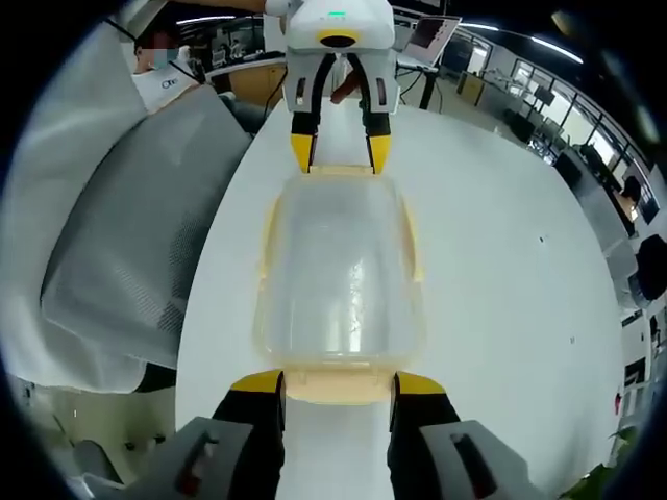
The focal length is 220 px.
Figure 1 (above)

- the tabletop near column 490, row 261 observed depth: 26 centimetres
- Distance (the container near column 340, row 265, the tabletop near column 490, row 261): 23 centimetres
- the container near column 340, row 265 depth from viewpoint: 22 centimetres
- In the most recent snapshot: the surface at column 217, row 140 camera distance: 31 centimetres
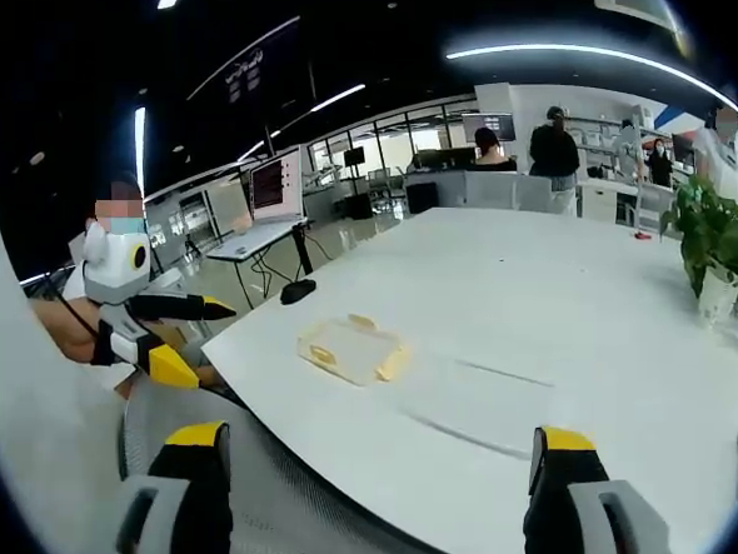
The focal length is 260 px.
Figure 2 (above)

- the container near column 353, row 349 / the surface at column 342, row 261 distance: 43 centimetres
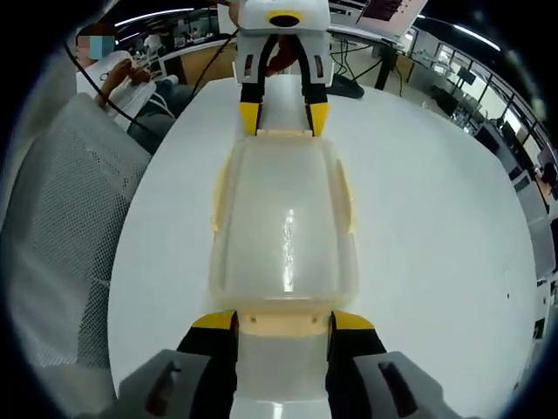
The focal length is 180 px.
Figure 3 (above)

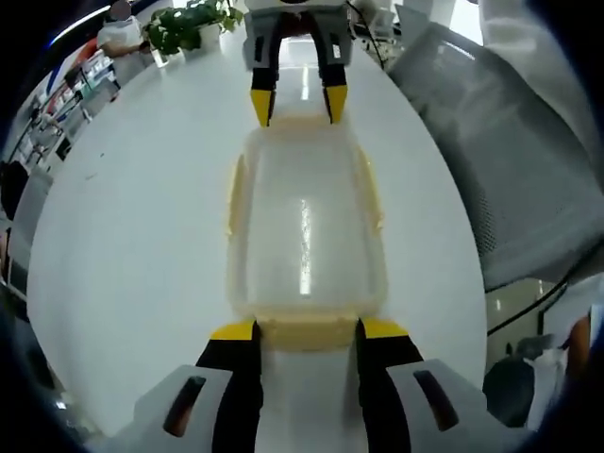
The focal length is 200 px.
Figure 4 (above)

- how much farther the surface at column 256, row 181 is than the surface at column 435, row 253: 3 centimetres
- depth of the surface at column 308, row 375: 11 centimetres
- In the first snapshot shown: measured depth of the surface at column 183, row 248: 25 centimetres
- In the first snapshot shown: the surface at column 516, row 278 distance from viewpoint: 25 centimetres
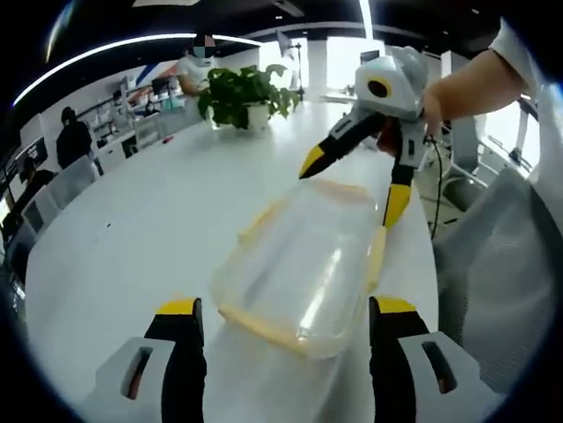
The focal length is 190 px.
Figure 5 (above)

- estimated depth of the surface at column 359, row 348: 13 centimetres
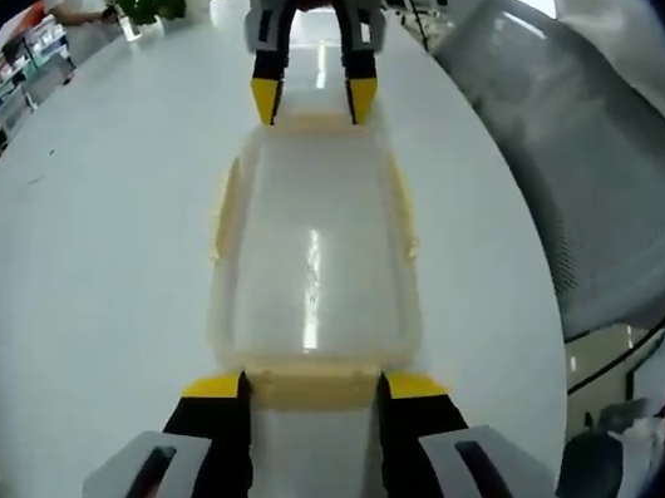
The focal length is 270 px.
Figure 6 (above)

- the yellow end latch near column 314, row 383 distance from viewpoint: 11 centimetres
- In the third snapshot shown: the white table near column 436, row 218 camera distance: 16 centimetres
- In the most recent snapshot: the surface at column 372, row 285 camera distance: 15 centimetres
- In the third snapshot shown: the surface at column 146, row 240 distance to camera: 14 centimetres
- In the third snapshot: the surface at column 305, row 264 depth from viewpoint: 14 centimetres
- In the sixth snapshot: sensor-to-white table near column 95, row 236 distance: 15 centimetres
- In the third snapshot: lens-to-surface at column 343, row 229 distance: 15 centimetres
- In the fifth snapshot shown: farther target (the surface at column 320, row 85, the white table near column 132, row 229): The surface at column 320, row 85
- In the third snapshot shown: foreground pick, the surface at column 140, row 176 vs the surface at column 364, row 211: The surface at column 364, row 211
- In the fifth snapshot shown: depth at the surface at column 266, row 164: 44 centimetres
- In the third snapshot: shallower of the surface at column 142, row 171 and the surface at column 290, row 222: The surface at column 290, row 222
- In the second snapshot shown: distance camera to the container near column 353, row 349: 42 centimetres
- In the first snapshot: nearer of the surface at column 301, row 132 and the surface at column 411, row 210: The surface at column 301, row 132
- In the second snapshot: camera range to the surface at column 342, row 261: 81 centimetres
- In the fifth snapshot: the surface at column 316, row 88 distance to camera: 463 centimetres
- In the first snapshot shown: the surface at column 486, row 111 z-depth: 293 centimetres
